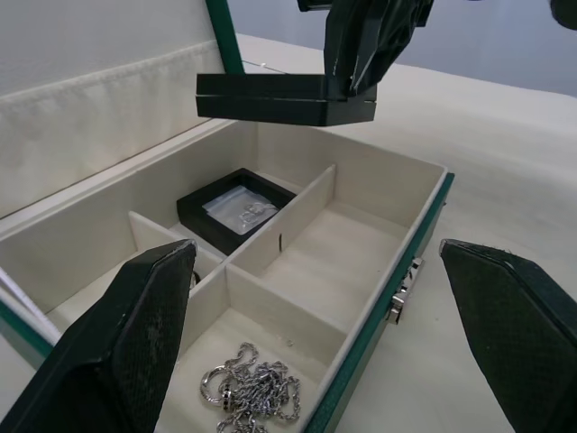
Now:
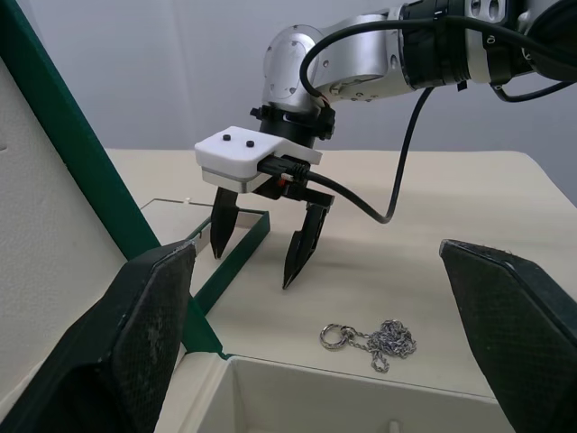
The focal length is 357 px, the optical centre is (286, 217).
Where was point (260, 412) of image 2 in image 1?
[265, 159]
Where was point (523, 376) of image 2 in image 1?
on the gripper
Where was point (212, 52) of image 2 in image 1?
out of view
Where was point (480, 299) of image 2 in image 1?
on the gripper
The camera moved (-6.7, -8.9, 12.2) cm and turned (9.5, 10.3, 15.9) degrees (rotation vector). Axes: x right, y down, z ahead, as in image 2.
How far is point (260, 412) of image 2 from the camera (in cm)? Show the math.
In image 1: (265, 159)
Lens distortion: small
Without the rotation = (265, 159) rotated by (-9.5, -10.3, -15.9) degrees = (193, 234)
Shift in y = 234 - 412 = -178 px
Pixels from centre = 234 - 217 = 17 px
Depth = (focal length * move down - pixels from centre * move ahead) / shift = (357 * (-8.9) - 17 * 12.2) / (-178) = (-3177.3 - 207.4) / (-178) = -3384.7 / (-178) = 19.0 cm
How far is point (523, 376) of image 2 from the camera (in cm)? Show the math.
In image 1: it moves with the camera, so can't triangulate
Estimated depth: about 6.8 cm
